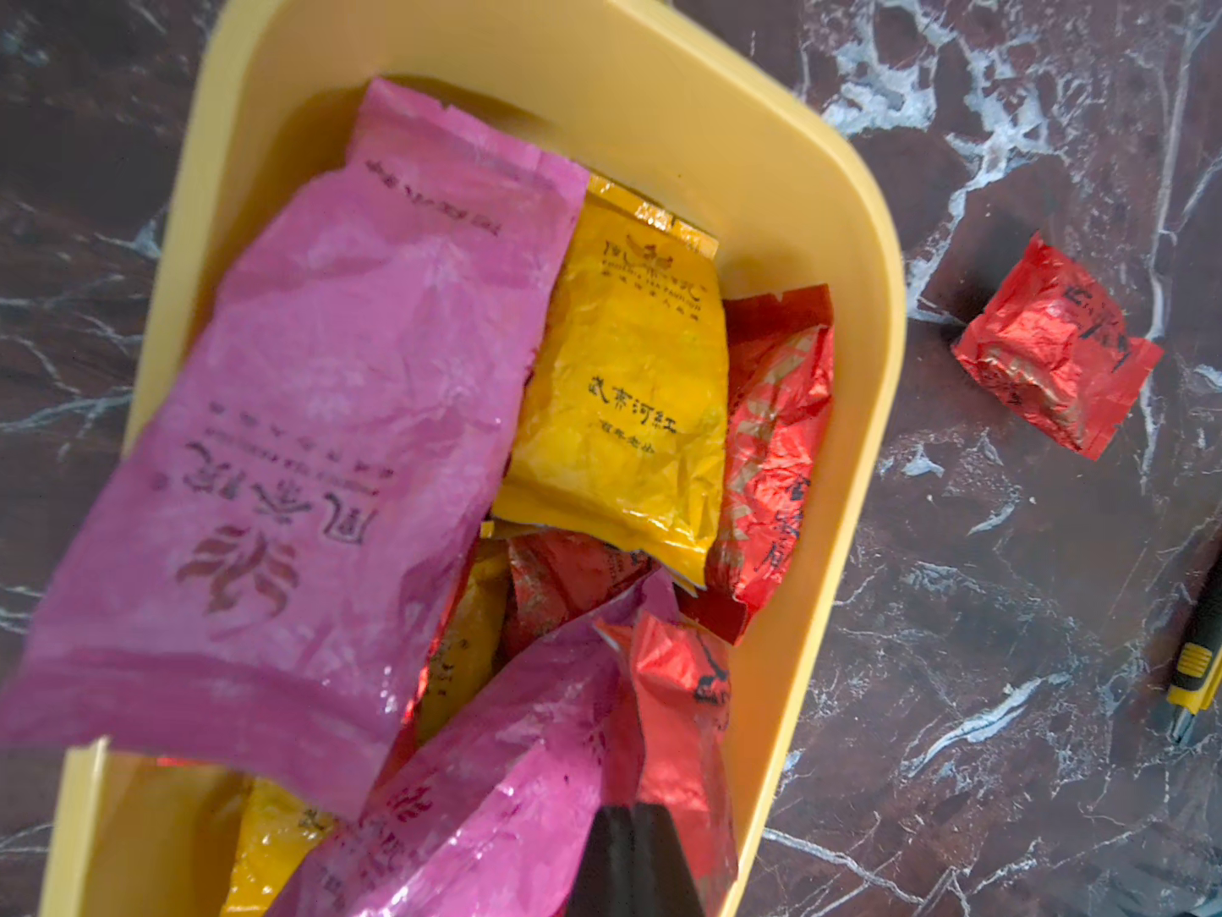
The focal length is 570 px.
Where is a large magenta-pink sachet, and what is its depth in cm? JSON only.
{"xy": [238, 615], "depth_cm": 8.6}
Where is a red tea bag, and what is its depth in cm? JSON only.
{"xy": [1044, 350], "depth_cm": 23.9}
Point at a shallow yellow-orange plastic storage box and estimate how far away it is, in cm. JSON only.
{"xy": [605, 79], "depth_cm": 13.3}
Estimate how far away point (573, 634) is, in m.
0.155
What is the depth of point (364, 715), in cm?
8.9
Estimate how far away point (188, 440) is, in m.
0.089
